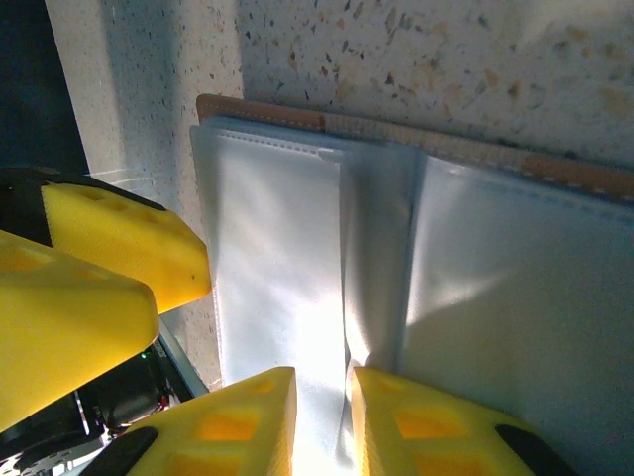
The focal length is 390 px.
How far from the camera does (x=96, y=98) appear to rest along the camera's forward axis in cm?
33.3

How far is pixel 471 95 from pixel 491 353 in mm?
43

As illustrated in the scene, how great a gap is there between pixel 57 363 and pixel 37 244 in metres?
0.03

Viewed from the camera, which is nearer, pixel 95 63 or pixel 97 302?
pixel 97 302

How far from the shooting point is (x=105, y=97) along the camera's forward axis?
0.30 meters

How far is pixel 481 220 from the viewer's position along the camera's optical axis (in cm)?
6.2

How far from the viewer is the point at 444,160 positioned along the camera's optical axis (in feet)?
0.21

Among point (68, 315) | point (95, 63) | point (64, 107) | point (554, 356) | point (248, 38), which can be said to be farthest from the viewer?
point (64, 107)

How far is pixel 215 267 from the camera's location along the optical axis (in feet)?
0.41

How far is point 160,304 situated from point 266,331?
38 mm

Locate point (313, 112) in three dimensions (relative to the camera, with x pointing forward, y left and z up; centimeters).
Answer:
(9.3, 0.1, 3.1)

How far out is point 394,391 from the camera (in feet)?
0.25

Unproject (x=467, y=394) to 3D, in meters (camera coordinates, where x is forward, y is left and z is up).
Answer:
(0.073, -0.028, -0.029)

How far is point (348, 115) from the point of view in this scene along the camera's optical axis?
8.4 centimetres

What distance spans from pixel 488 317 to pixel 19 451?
1.245ft

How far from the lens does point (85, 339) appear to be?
82 mm

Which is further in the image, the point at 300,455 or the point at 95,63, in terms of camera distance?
the point at 95,63

